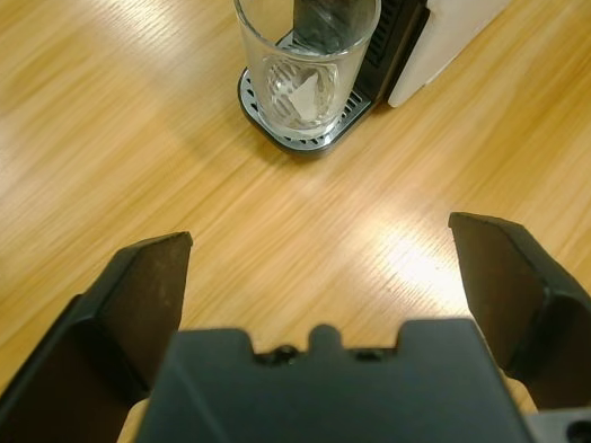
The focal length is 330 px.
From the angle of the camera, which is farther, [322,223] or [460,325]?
[322,223]

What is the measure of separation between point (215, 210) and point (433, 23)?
0.599ft

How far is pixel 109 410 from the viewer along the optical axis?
0.080 m

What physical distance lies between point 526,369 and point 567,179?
11.01 inches

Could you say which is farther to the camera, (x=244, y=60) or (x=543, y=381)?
(x=244, y=60)

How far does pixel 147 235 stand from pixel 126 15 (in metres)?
0.185

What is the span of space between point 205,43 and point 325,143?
0.448 feet

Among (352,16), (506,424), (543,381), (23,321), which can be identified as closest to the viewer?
(506,424)

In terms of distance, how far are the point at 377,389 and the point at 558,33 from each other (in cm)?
42.0

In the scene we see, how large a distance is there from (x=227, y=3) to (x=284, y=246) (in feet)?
0.700

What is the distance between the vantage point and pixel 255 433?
0.042 m

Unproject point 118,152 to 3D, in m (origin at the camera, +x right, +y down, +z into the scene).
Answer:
(-0.132, -0.051, 0.266)

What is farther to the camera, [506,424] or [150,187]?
[150,187]

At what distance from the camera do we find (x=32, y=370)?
63 mm

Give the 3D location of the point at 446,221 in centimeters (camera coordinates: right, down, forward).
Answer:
(12.2, 0.0, 26.6)

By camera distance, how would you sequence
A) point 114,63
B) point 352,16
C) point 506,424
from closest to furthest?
point 506,424
point 352,16
point 114,63

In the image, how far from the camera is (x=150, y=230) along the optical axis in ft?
0.825

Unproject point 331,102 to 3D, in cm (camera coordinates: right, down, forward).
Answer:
(2.2, -7.3, 21.4)

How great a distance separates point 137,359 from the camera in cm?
8.5

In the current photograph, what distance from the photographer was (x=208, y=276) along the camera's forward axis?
244mm

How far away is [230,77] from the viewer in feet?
0.944

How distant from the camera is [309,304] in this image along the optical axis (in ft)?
0.796

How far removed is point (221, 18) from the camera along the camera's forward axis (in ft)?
0.989
